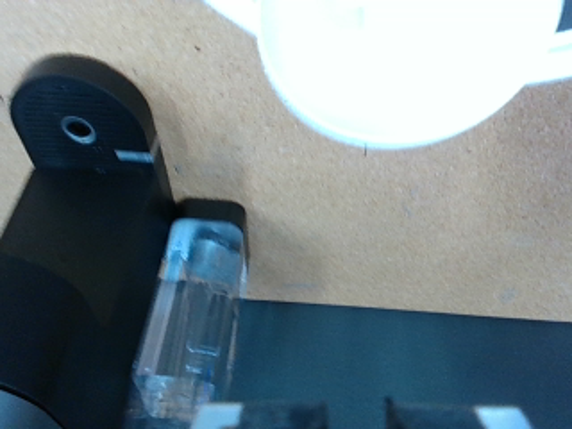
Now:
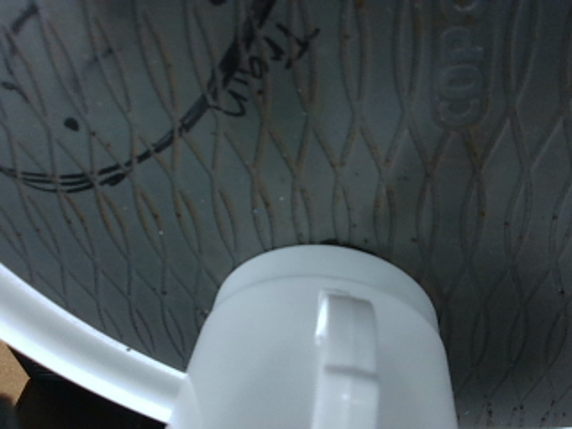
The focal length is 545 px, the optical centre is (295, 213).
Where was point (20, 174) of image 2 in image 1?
out of view
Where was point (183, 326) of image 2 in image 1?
out of view
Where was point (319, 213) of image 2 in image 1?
out of view
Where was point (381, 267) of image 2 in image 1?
out of view
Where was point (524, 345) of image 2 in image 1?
out of view
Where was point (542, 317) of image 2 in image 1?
out of view
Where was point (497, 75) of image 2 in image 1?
out of view
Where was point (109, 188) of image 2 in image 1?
out of view
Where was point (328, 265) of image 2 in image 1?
out of view
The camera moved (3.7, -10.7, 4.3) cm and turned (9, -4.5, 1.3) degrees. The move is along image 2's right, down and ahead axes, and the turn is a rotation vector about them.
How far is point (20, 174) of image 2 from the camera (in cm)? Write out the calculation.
Same point in image 1: out of view, so can't triangulate
Estimated depth ≈ 13.5 cm
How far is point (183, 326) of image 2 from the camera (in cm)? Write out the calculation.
Same point in image 1: out of view, so can't triangulate
Estimated depth ≈ 16.7 cm
